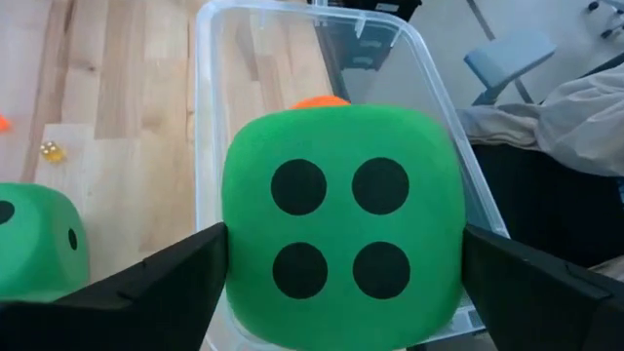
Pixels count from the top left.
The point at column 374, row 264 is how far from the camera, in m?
0.097 m
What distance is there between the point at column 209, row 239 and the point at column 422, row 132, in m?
0.072 m
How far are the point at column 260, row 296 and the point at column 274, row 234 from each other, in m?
0.020 m
